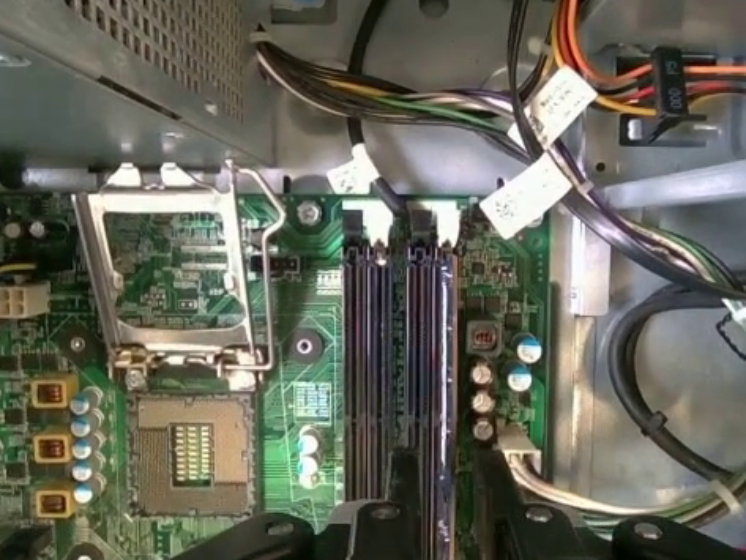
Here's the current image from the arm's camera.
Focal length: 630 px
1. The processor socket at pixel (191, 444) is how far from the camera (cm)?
Around 20.7 cm.
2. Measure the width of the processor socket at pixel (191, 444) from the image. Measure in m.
0.039 m
